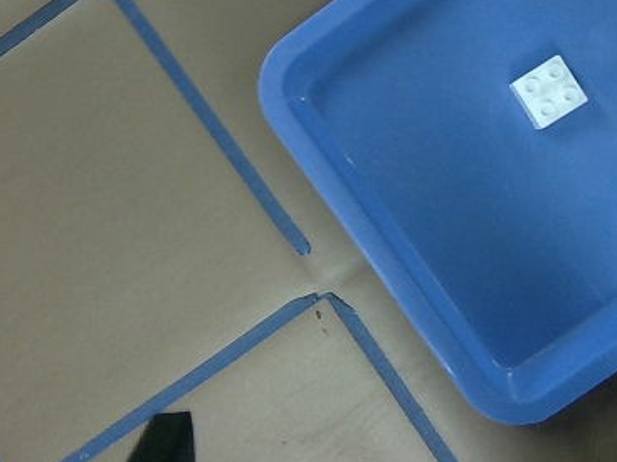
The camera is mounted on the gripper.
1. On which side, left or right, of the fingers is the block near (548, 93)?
Right
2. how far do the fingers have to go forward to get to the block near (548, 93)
32.4 cm
